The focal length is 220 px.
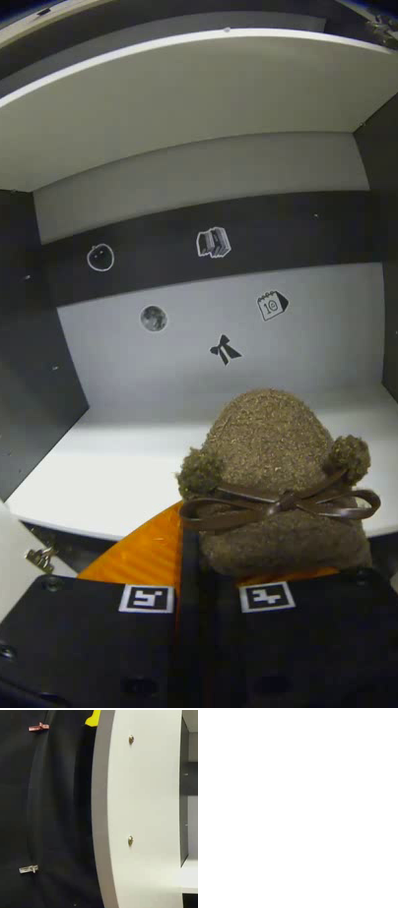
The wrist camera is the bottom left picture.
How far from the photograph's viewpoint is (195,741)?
597 mm

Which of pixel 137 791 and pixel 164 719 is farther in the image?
pixel 164 719

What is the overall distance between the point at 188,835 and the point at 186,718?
39.7 centimetres

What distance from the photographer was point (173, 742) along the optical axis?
0.321m

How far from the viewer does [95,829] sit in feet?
0.527

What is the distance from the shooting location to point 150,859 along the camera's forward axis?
0.742ft

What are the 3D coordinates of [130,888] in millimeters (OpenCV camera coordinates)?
(23, 78, 177)

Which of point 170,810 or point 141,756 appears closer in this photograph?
point 141,756

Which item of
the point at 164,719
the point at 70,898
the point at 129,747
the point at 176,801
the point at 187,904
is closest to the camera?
the point at 129,747

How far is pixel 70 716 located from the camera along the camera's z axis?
1.000 meters

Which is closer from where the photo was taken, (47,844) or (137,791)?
(137,791)

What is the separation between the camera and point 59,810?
3.205ft

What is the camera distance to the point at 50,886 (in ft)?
3.108

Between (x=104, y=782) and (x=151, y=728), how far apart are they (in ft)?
0.401

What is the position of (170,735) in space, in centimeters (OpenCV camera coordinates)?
(10.1, -13.0, 30.4)

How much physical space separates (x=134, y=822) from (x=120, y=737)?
0.278 ft

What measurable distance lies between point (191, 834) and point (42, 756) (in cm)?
77.9

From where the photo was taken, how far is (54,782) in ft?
3.251

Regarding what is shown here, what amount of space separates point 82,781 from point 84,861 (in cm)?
39.3

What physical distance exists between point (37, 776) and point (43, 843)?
1.071 ft

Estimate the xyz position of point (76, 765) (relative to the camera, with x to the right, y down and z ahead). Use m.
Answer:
(-0.115, -0.218, 0.980)

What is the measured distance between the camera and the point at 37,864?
3.121 feet

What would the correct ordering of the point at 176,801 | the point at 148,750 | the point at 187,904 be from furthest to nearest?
the point at 187,904 > the point at 176,801 > the point at 148,750
